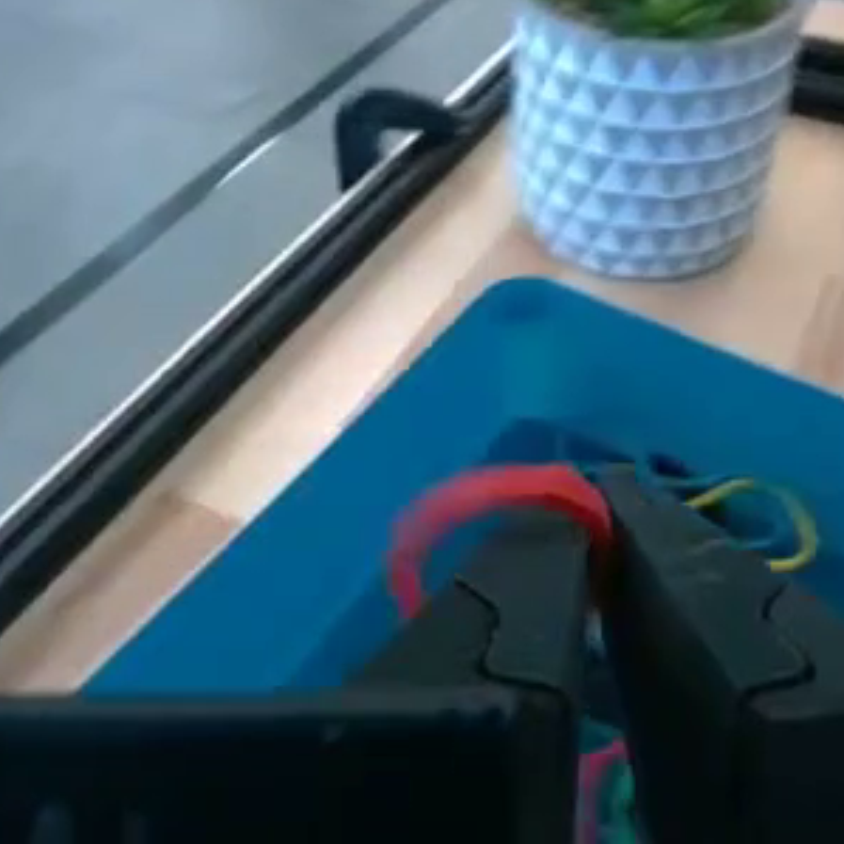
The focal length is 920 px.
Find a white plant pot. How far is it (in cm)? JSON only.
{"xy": [647, 114], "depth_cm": 38.6}
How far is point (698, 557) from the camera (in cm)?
7.9
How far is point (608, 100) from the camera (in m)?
0.387
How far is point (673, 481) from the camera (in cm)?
34.2
